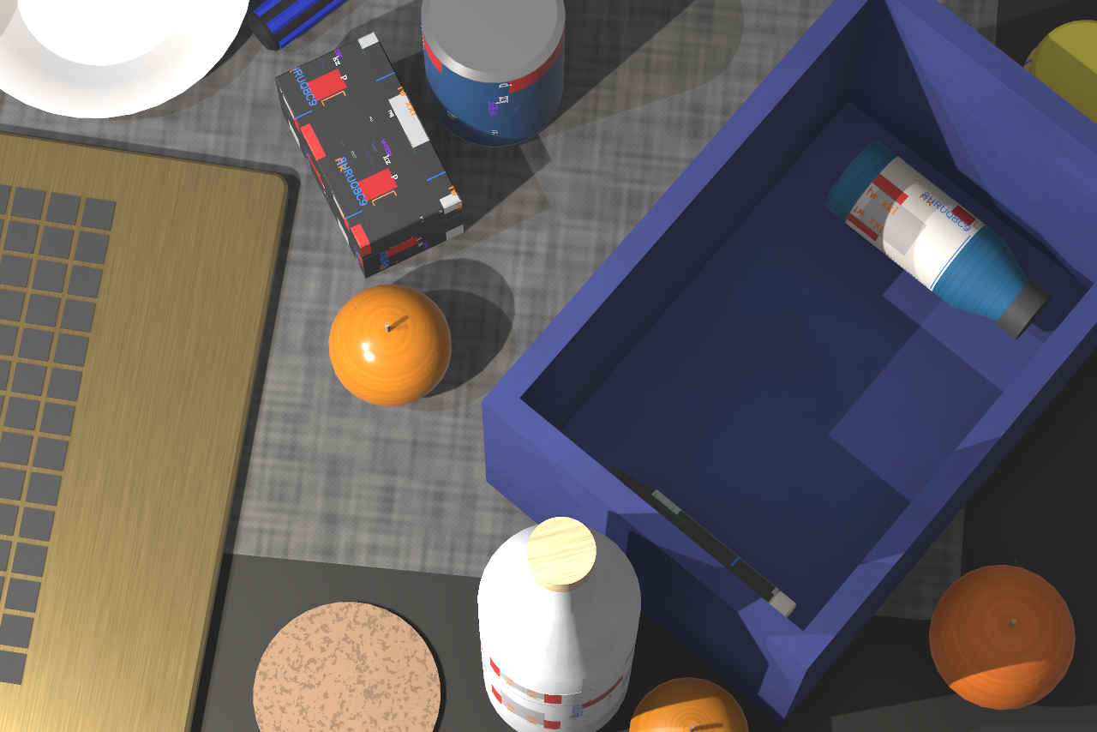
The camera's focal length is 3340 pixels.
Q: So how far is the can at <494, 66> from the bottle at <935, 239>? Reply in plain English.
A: distance from the can at <494, 66> to the bottle at <935, 239> is roughly 0.25 meters
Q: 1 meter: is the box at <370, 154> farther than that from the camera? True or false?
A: True.
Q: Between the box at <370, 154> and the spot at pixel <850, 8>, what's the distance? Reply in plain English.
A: distance from the box at <370, 154> to the spot at pixel <850, 8> is roughly 0.27 meters
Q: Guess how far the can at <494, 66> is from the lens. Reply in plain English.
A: The z-distance from the camera to the can at <494, 66> is 1.70 meters.
